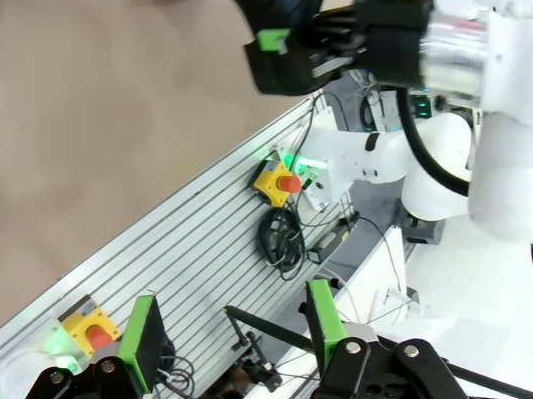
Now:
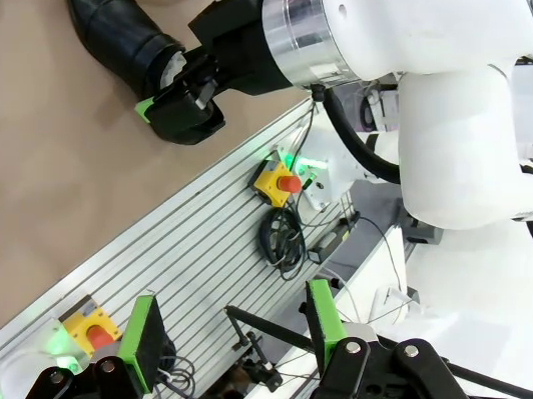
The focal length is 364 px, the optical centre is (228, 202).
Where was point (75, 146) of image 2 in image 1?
[75, 146]
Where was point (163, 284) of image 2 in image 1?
[163, 284]
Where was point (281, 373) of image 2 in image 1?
[280, 373]
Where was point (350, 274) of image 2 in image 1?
[349, 274]
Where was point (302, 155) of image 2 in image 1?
[301, 155]
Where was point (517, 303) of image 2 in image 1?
[516, 304]
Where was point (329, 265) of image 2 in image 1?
[328, 265]
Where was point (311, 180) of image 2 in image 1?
[310, 180]
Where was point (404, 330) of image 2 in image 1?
[404, 330]
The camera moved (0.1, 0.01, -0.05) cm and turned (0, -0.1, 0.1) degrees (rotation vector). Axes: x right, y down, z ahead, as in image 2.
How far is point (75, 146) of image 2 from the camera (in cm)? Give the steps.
Same point in image 1: (75, 146)
Lens distortion: too large to triangulate
Depth by eye: about 42.4 cm
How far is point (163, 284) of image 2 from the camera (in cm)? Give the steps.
Same point in image 1: (163, 284)
Lens distortion: small
With the camera's turn undone = (163, 284) rotated by (0, 0.1, -0.1) degrees = (164, 284)
Shift in x = 164 - 163 = 1 px, too small to triangulate
Depth by eye: about 70.9 cm
